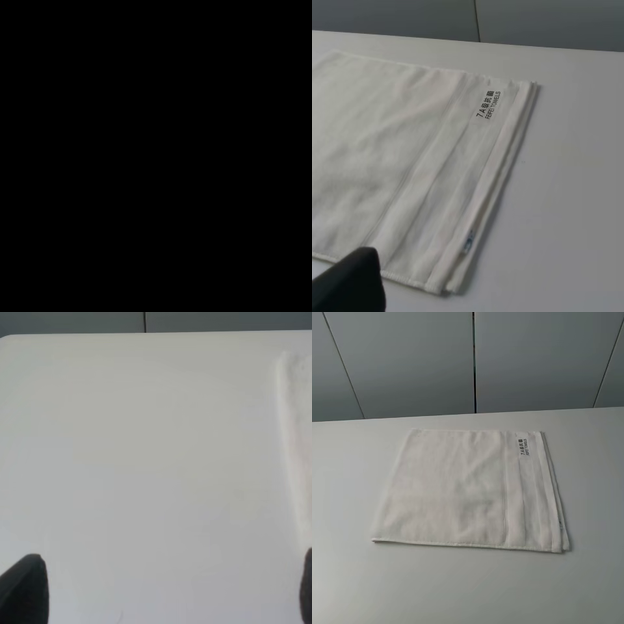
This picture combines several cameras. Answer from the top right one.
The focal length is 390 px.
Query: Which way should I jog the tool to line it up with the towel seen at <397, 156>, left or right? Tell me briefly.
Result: The towel seen at <397, 156> is positioned to the gripper's left.
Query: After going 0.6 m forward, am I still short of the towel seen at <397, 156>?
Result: No
